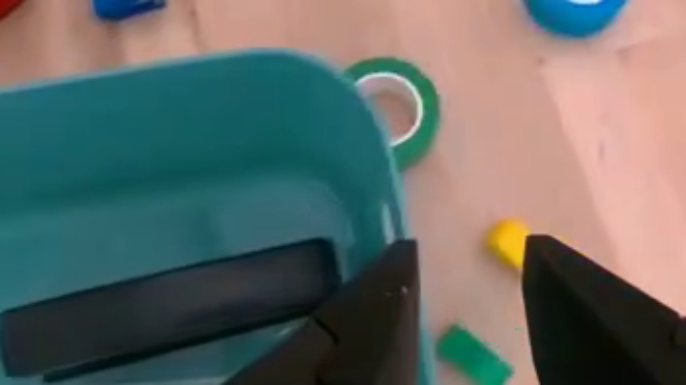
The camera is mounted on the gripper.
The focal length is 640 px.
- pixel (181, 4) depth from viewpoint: 15 inches.
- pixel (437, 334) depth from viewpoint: 13 inches.
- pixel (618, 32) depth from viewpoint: 14 inches.
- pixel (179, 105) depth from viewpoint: 11 inches.
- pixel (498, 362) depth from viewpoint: 12 inches.
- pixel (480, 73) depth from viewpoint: 14 inches.
